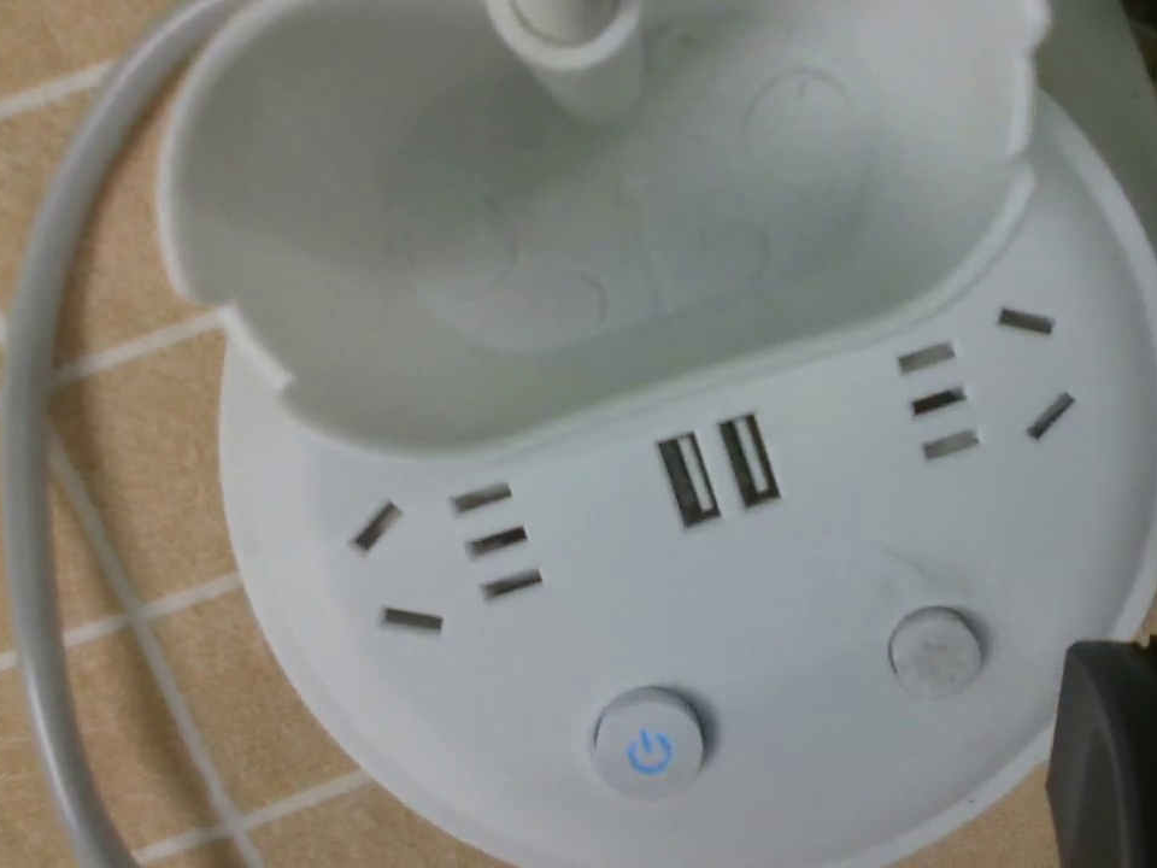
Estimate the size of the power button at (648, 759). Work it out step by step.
Physical size: about 1.7 cm
Endpoints: (648, 688), (648, 799)
Size in pixels = 799 - 688 = 111 px
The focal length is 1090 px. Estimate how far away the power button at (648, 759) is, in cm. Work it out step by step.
Distance from the camera = focal length * physical size / size in pixels = 1090 * 1.7 / 111 = 16.7 cm
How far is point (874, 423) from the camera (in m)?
0.154
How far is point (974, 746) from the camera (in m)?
0.164
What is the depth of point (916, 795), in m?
0.165
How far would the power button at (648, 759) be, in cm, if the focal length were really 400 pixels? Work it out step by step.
Distance from the camera = focal length * physical size / size in pixels = 400 * 1.7 / 111 = 6.1 cm
